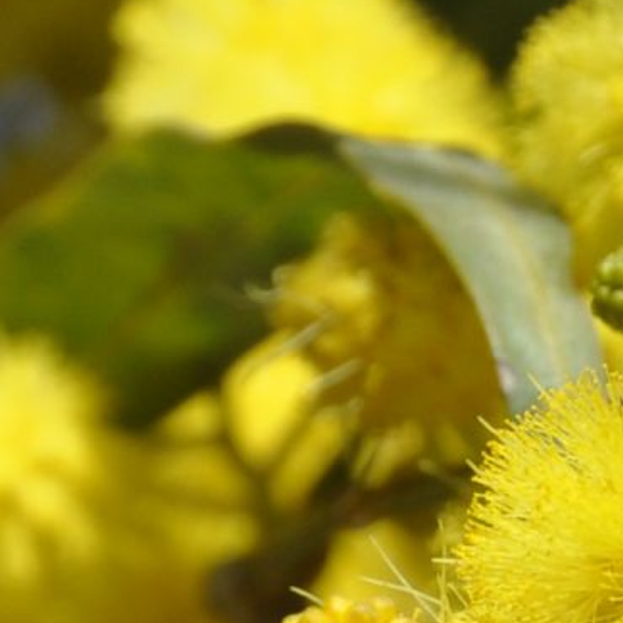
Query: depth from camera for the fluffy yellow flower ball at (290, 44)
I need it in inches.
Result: 6.6 in
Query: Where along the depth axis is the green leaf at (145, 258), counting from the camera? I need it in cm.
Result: 17.2 cm
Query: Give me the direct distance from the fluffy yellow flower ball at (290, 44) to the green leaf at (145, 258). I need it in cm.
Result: 1.2 cm
